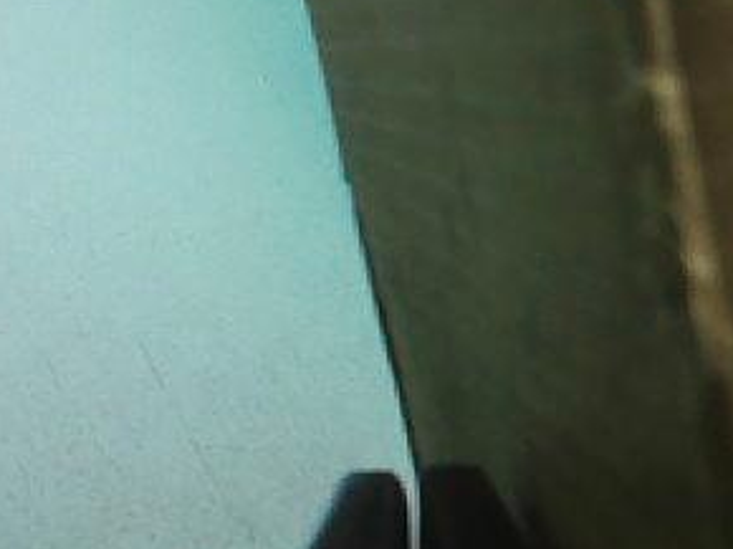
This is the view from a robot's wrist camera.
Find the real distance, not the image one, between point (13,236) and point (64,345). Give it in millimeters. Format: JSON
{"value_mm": 56}
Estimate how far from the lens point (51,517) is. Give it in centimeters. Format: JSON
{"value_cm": 45.9}
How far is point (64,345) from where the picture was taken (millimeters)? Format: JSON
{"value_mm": 511}
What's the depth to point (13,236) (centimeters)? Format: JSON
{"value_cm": 53.3}
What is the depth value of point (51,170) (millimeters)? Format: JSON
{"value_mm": 569}
